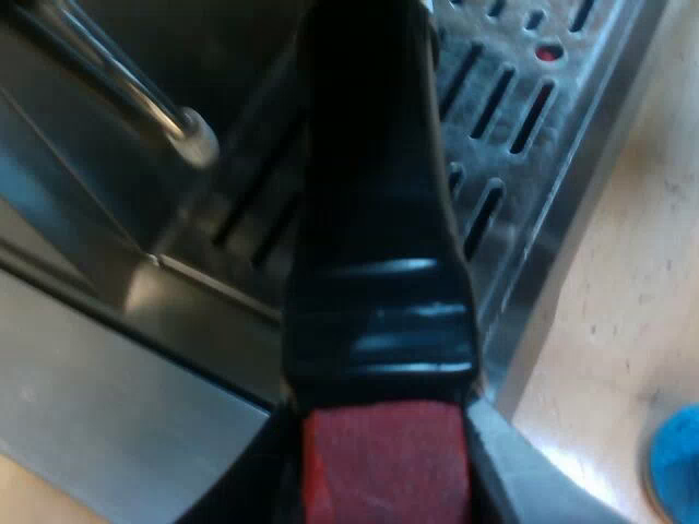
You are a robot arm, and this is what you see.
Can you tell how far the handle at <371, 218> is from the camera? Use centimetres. Roughly 9.9 cm.
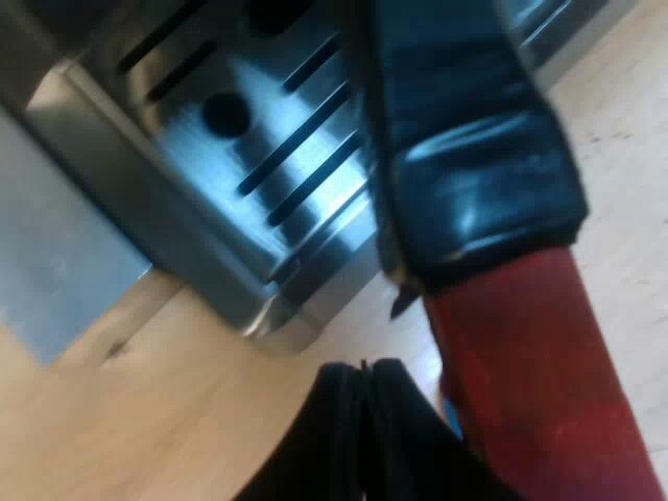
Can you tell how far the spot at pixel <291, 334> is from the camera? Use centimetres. Roughly 24.9 cm.
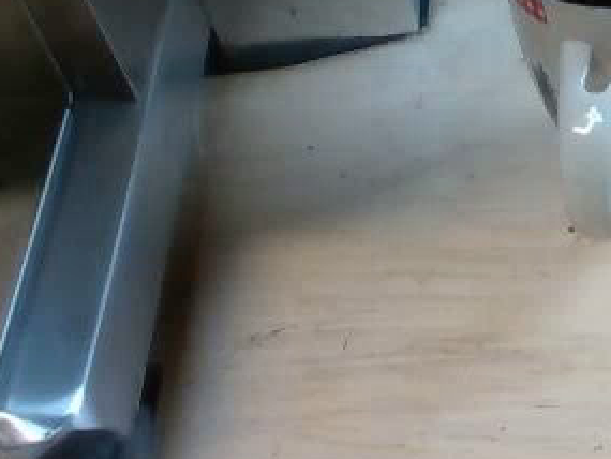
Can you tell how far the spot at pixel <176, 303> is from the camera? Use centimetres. Roughly 44.7 cm.
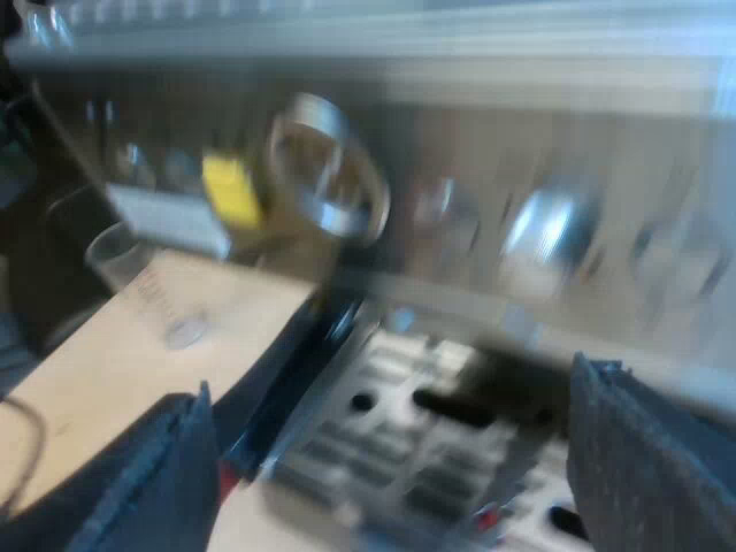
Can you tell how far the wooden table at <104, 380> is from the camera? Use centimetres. Roughly 64.2 cm.
